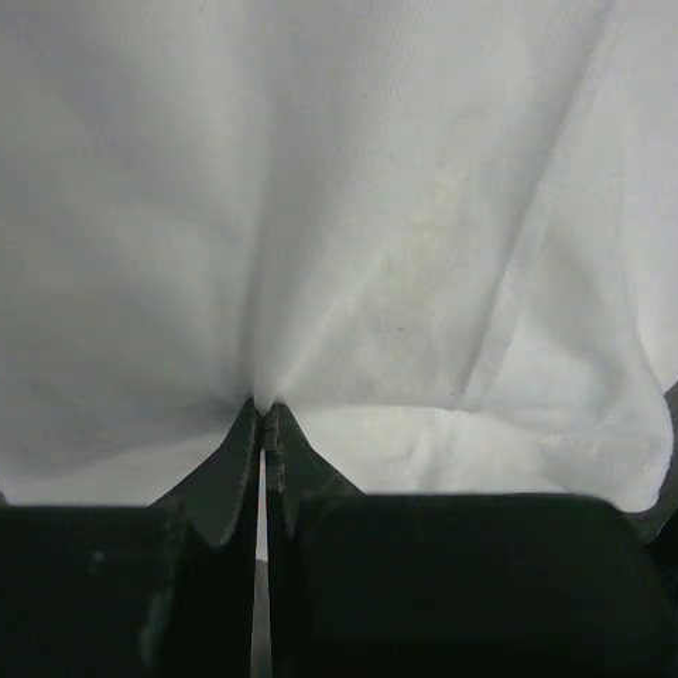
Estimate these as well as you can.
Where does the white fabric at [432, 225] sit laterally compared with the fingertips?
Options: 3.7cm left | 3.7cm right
3.7cm right
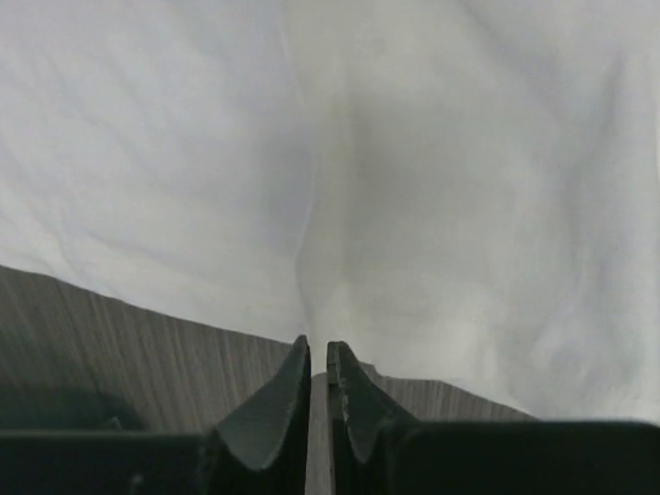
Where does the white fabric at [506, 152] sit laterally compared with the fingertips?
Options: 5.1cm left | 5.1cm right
5.1cm right
